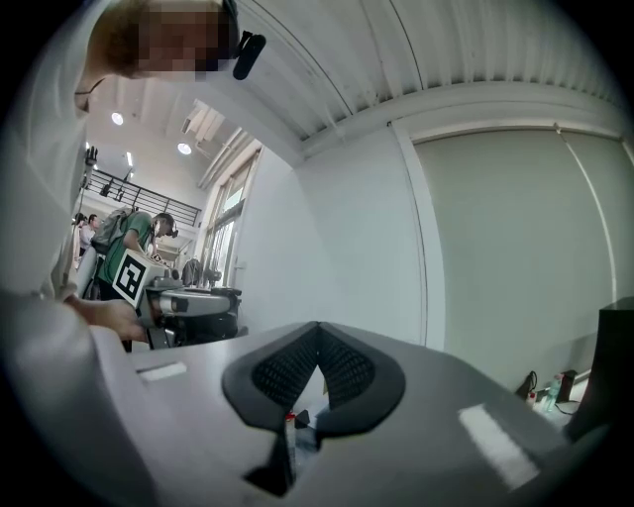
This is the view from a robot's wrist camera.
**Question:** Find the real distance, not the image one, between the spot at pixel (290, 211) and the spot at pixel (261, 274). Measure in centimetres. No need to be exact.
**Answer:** Approx. 77 cm

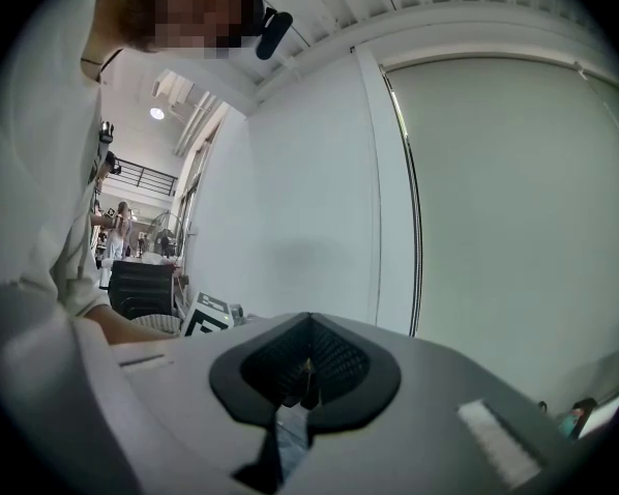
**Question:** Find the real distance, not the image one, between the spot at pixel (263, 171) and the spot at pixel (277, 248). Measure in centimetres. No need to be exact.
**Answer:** Approx. 54 cm

